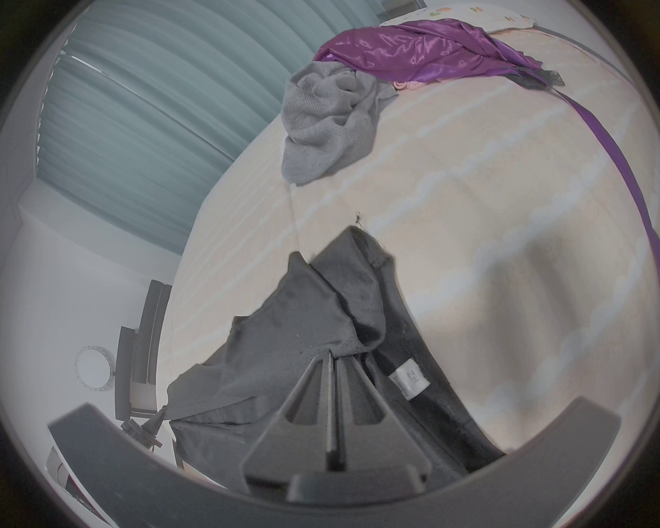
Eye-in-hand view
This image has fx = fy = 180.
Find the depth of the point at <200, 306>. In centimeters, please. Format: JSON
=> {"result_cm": 35.4}
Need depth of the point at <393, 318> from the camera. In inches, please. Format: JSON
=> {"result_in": 4.2}
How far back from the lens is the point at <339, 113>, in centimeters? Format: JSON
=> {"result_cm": 18.5}
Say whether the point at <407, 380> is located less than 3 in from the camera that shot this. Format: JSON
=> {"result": false}
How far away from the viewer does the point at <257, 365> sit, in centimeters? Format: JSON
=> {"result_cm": 15.2}
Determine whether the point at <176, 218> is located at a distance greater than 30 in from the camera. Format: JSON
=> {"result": true}
